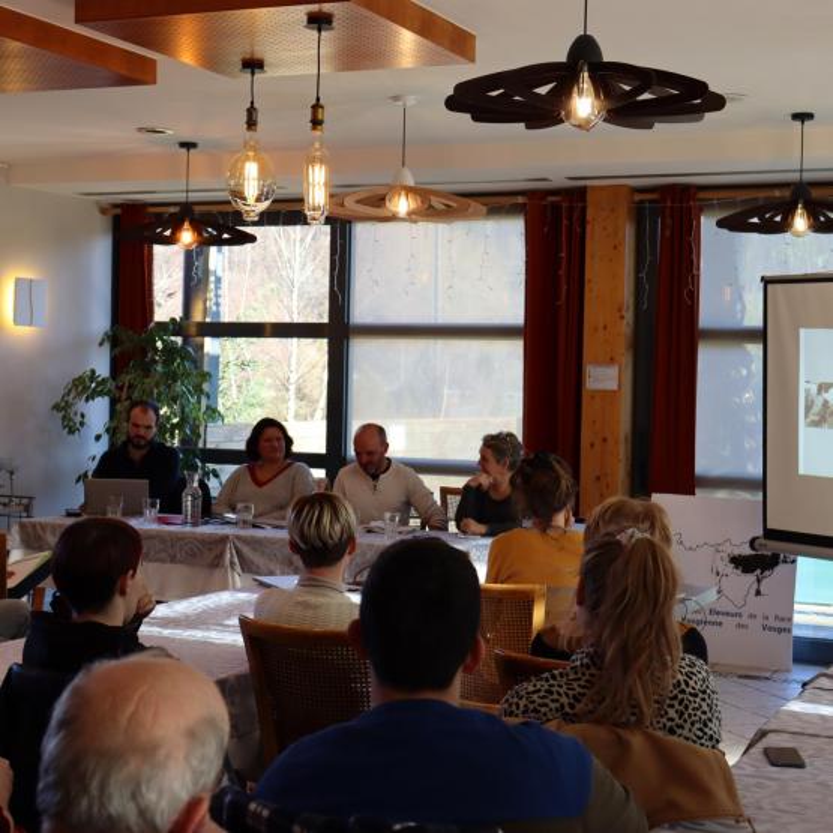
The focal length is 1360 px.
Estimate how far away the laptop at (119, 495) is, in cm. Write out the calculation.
Endpoints: (83, 497), (147, 499)
Actual size ~ 33.7 cm
Size in pixels = sqrt((147 - 83)**2 + (499 - 497)**2) = 64 px
Depth = focal length * actual size / size in pixels = 1360 * 33.7 / 64 = 716.1 cm
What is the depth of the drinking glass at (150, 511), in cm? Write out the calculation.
Endpoints: (151, 498), (151, 523)
Actual size ~ 12.8 cm
Size in pixels = 523 - 498 = 25 px
Depth = focal length * actual size / size in pixels = 1360 * 12.8 / 25 = 696.3 cm
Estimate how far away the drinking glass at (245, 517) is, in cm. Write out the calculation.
Endpoints: (244, 503), (244, 528)
Actual size ~ 12.7 cm
Size in pixels = 528 - 503 = 25 px
Depth = focal length * actual size / size in pixels = 1360 * 12.7 / 25 = 690.9 cm
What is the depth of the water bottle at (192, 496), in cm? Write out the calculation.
Endpoints: (192, 472), (192, 526)
Actual size ~ 27.4 cm
Size in pixels = 526 - 472 = 54 px
Depth = focal length * actual size / size in pixels = 1360 * 27.4 / 54 = 690.1 cm
